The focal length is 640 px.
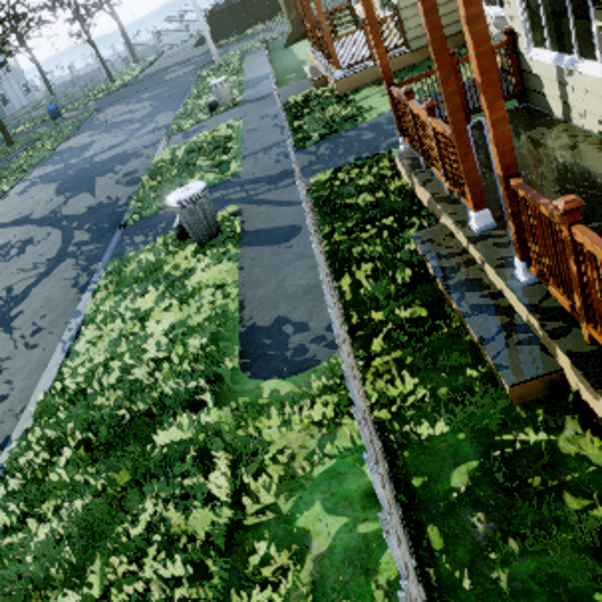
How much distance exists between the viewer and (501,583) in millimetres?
3668

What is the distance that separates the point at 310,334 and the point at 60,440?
2.92 meters

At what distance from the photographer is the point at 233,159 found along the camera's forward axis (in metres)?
14.7

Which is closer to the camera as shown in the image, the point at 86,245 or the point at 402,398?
the point at 402,398

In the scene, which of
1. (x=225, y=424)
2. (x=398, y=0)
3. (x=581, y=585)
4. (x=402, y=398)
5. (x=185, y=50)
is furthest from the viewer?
(x=185, y=50)

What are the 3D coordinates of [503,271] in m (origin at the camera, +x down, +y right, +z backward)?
(-0.27, 1.75, -5.65)

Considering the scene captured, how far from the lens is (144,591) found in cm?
479

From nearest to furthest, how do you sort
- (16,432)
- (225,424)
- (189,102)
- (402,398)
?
(402,398)
(225,424)
(16,432)
(189,102)

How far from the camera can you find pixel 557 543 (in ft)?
12.2

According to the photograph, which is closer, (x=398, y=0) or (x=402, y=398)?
(x=402, y=398)

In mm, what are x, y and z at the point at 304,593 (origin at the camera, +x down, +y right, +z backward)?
(1856, 12, -4116)

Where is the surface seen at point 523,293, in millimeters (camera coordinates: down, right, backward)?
(-74, 1787, -5268)

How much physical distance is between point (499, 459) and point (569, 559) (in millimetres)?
854

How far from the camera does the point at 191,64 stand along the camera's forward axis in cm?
4159

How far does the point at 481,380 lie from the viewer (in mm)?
5148

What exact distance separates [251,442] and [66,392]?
134 inches

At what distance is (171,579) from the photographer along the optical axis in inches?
189

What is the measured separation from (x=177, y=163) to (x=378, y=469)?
13861 millimetres

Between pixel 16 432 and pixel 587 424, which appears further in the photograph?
pixel 16 432

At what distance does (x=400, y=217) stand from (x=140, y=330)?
3.78 metres

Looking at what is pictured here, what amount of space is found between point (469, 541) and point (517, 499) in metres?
0.42

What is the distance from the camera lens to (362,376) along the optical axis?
5.76 metres

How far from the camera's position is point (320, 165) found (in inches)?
462
